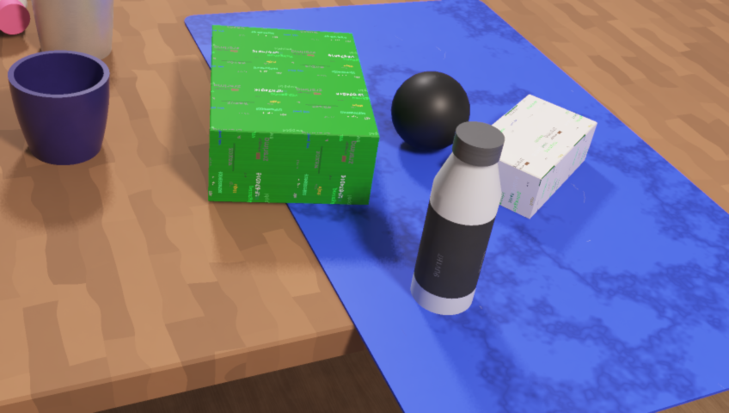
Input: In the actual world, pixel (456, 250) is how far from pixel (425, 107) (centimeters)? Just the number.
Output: 18.4
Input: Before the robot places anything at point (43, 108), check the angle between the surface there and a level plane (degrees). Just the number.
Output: 87
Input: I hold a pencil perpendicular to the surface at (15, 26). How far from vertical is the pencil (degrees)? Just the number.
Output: 90
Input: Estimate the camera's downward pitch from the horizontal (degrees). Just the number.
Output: 37
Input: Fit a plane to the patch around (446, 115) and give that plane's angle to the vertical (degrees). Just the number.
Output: 25
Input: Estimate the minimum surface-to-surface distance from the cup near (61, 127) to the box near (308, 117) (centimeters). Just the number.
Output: 7.5
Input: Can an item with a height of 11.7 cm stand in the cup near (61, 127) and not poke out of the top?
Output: no
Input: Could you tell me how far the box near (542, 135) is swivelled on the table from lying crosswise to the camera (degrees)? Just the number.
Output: 56
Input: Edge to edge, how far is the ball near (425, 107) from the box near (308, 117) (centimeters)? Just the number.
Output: 2.8
